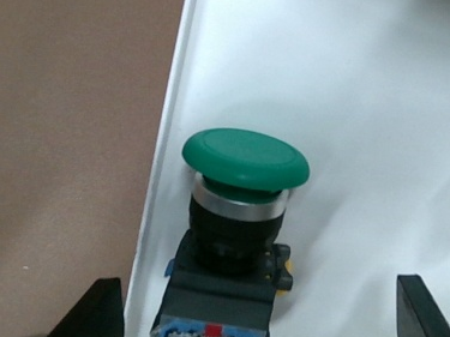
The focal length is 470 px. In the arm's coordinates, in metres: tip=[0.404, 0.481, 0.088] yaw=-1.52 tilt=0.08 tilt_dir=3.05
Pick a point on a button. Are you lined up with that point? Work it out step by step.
Button: at (243, 221)
Spot straight below the gripper: (259, 283)
Offset right in the image ≈ -0.004 m
Offset up in the image ≈ 0.027 m
Image right, in the arm's axes = (cos(yaw), sin(yaw)) = (cos(-1.52), sin(-1.52)) = (0.051, -0.999)
Image up, in the arm's axes = (-sin(yaw), cos(yaw)) = (0.999, 0.051)
Move = offset right × image right + offset up × image up = -0.004 × (0.051, -0.999) + 0.027 × (0.999, 0.051) = (0.027, 0.005) m
Goal = tip + move = (0.404, 0.481) + (0.027, 0.005) = (0.431, 0.486) m
Length of the move = √(0.027² + 0.005²) = 0.027 m
Lined up (within 0.02 m)? 0.027 ≥ 0.02, so no
